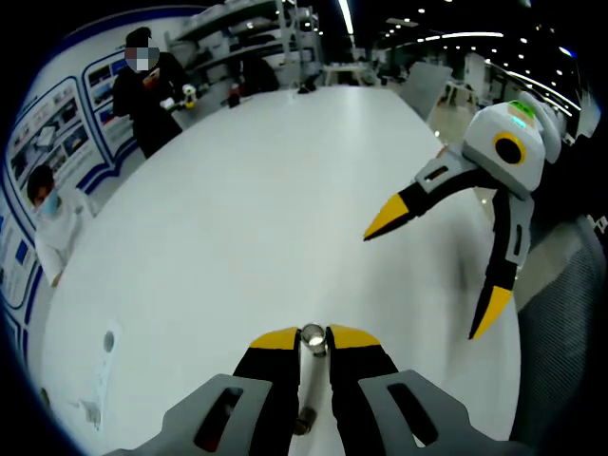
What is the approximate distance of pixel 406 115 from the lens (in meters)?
0.613

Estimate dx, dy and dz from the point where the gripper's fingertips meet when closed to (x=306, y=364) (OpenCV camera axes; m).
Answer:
(-0.006, 0.068, 0.048)

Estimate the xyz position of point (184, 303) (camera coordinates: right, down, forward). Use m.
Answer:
(-0.163, 0.093, 0.217)

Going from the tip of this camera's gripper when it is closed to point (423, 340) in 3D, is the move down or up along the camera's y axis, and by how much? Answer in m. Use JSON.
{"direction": "down", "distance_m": 0.052}

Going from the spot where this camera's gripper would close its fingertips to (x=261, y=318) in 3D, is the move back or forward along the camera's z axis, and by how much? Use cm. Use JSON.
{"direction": "forward", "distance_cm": 8.4}

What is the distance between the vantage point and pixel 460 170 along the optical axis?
0.441ft

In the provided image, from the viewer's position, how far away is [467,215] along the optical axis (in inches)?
10.23

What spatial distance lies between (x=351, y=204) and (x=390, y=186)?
0.287 feet

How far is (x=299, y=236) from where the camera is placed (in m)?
0.272

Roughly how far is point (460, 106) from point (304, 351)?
5939 mm

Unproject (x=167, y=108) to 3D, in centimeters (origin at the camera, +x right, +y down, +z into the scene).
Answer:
(-84.6, -74.4, 81.1)

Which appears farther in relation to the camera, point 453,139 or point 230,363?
point 453,139

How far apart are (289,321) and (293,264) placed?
72 mm

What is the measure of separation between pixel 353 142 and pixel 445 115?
4.342 meters

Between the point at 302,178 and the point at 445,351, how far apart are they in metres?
0.348

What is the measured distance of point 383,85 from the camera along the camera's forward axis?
3.437 metres

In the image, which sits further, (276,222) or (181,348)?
(276,222)

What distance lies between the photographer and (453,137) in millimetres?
2230

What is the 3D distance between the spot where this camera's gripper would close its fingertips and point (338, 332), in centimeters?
2.8

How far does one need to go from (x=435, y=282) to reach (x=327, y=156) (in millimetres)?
328

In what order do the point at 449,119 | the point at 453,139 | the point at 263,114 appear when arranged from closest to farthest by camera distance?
the point at 263,114 → the point at 453,139 → the point at 449,119

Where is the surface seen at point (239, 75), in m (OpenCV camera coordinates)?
(-0.784, -1.793, 1.675)

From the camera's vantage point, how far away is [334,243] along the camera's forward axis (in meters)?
0.257

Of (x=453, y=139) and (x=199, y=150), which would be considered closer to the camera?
(x=199, y=150)

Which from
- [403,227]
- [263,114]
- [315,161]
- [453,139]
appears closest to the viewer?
[403,227]

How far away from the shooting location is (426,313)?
0.587 feet

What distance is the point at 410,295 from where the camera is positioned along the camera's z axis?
0.642 feet
